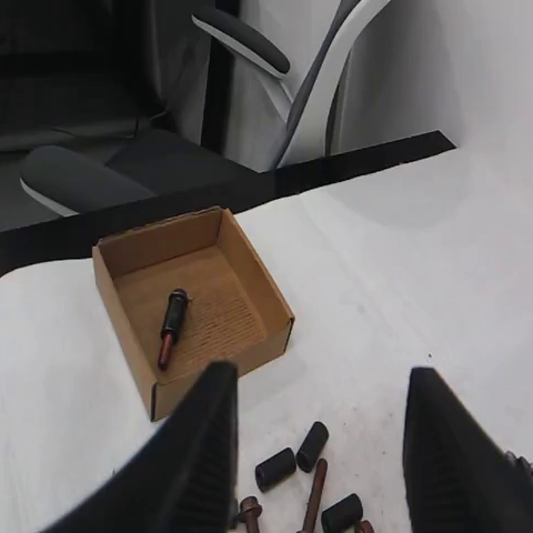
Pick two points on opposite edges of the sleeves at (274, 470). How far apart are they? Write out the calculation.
Real size ≈ 2.9 cm
Opposite edges: (257, 481), (295, 458)
Size in the image = √((295 - 257)² + (481 - 458)²) = 44 px
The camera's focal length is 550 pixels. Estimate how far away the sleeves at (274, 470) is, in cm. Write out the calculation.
Depth = focal length × real size / size in the image = 550 × 2.9 / 44 = 36.2 cm
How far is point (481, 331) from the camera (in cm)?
54.1
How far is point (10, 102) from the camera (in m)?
1.59
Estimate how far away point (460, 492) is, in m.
0.08
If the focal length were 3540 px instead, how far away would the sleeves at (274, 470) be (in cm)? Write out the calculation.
Depth = focal length × real size / size in the image = 3540 × 2.9 / 44 = 233.3 cm
